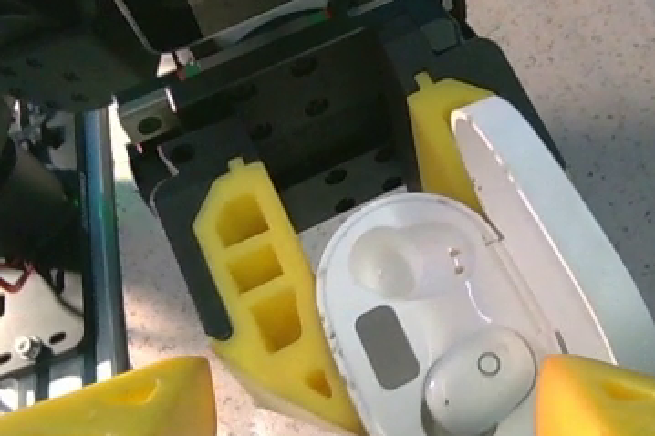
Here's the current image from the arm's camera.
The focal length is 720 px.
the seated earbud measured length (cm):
2.3
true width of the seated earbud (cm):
1.5
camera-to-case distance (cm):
14.2
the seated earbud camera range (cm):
12.9
